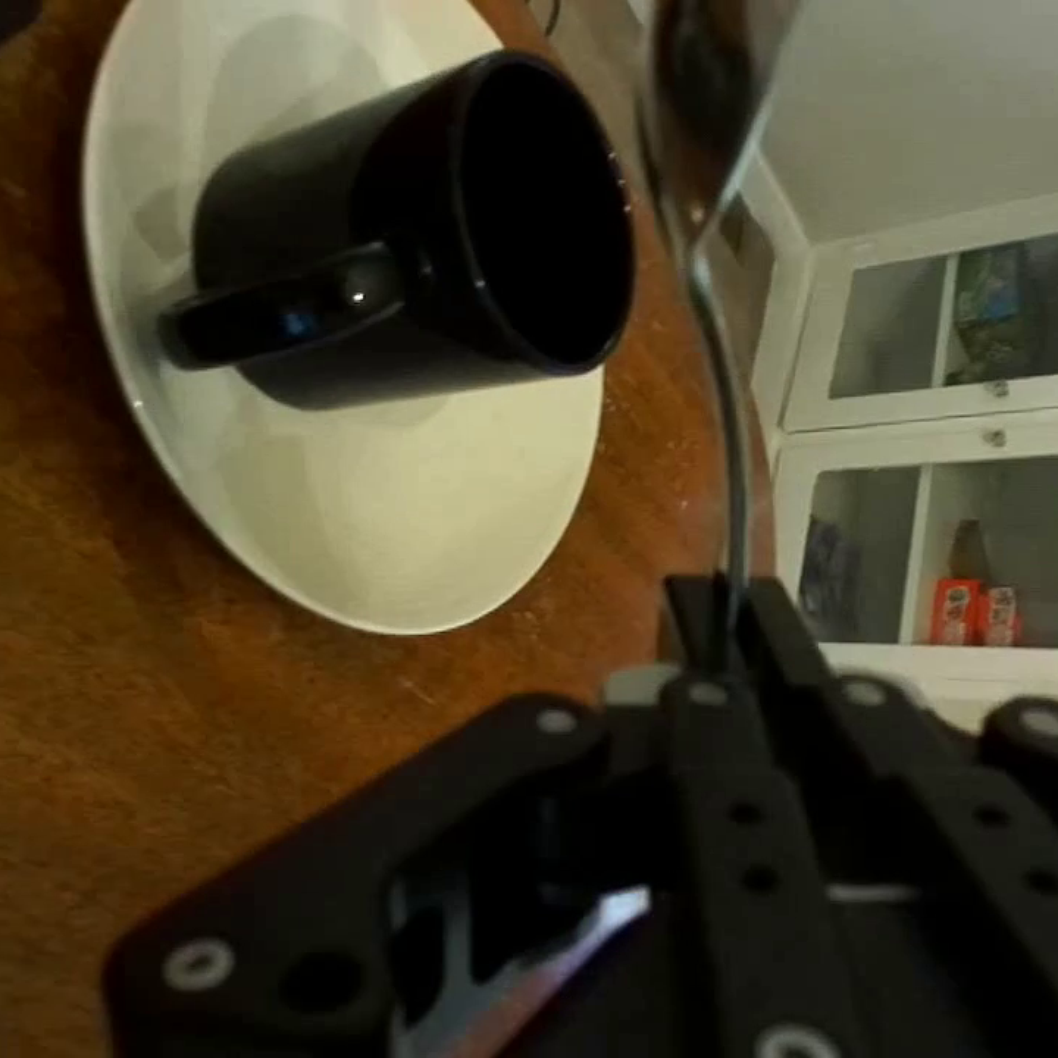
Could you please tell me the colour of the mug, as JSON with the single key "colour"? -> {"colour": "black"}
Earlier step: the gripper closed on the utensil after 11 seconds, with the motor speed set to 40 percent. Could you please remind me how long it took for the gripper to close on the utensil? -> 11 seconds
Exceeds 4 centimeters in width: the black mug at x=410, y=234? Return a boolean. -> true
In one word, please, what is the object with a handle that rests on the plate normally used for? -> Drinking
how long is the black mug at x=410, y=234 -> From one end to the other, the black mug at x=410, y=234 is roughly 12.3 centimeters.
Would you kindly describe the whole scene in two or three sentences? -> A black mug sits on a white plate on a brown wooden table. A black gripper is holding a shiny metal utensil beside them. In the background there is a white cabinet with glass-panelled doors and some items inside, including red packages.
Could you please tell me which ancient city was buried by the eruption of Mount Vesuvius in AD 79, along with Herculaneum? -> Pompeii
